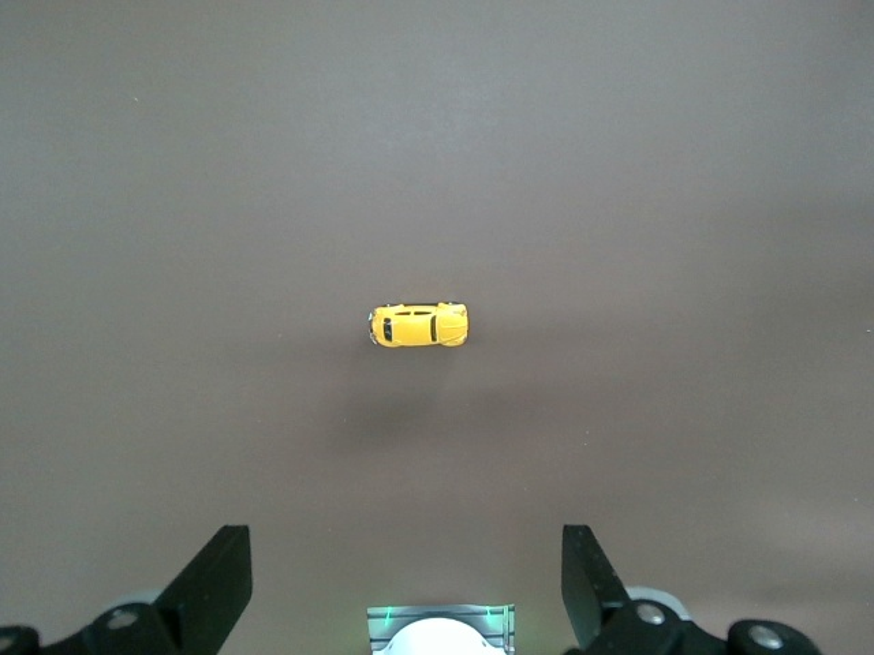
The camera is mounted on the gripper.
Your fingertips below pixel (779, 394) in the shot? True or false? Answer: true
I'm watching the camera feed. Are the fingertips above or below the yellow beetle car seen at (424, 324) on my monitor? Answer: below
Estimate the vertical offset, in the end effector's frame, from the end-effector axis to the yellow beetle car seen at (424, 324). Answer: 36 millimetres up
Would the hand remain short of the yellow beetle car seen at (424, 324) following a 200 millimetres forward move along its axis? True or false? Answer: true
